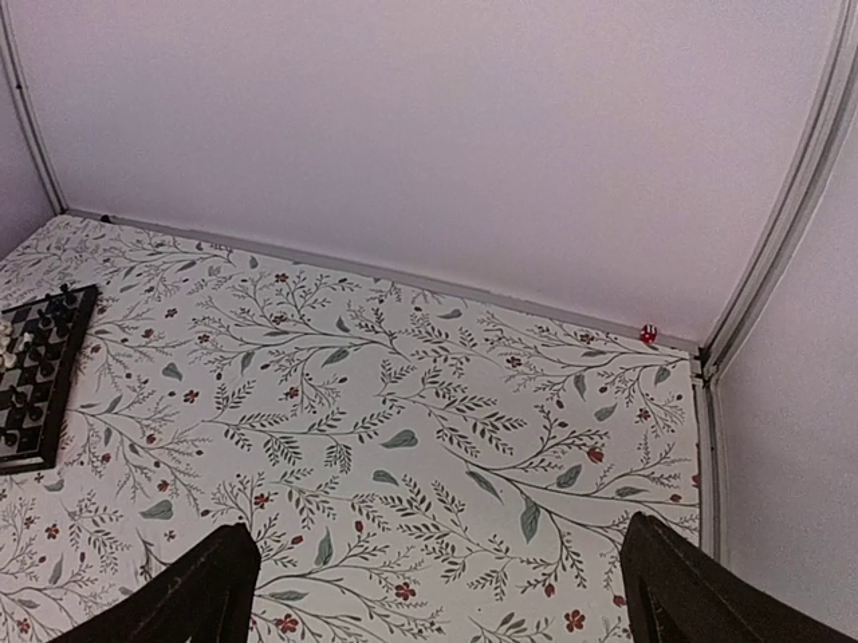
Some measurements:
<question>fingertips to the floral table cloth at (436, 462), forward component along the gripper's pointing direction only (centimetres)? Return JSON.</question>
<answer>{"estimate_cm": 22.2}</answer>
